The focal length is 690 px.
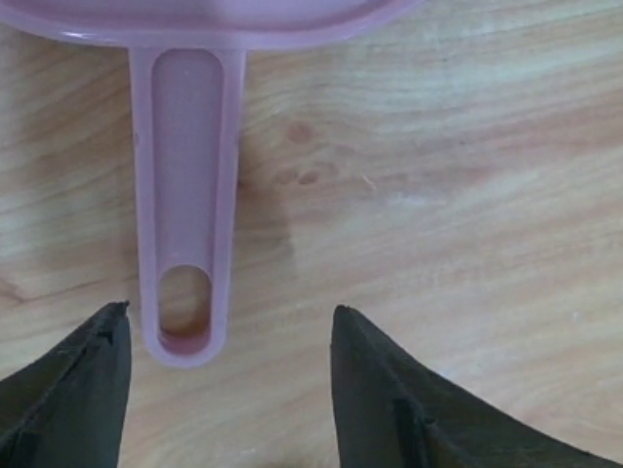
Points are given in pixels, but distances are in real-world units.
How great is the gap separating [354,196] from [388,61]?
0.104 ft

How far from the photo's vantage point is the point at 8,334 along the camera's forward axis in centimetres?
16.4

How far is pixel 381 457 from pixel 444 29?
0.090 metres

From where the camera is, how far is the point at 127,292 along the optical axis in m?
0.165

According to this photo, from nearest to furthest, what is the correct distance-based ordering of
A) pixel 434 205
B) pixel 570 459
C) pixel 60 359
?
pixel 570 459 → pixel 60 359 → pixel 434 205

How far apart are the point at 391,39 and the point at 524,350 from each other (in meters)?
0.098

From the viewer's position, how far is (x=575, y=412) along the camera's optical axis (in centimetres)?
21.5

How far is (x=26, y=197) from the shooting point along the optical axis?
14.7 cm

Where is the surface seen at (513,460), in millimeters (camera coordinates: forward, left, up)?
(75, -21, -24)

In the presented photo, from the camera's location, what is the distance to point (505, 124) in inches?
6.33

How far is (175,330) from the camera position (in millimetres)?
173

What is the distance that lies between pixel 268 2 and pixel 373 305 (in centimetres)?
8.1

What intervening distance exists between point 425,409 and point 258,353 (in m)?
0.094

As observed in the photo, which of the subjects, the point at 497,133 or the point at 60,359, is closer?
the point at 60,359

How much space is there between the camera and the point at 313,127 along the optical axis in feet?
0.500

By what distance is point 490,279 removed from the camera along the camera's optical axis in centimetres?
18.3

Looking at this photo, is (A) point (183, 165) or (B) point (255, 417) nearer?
(A) point (183, 165)

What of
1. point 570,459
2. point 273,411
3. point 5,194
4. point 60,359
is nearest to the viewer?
point 570,459

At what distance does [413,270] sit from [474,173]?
0.028 meters

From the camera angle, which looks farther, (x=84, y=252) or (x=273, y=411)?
(x=273, y=411)

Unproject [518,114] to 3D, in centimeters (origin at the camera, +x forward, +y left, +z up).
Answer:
(16.0, -4.5, 2.7)

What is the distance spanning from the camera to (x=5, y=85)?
13.5cm

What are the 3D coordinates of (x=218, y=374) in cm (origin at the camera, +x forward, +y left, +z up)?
(18.3, 2.5, -3.7)
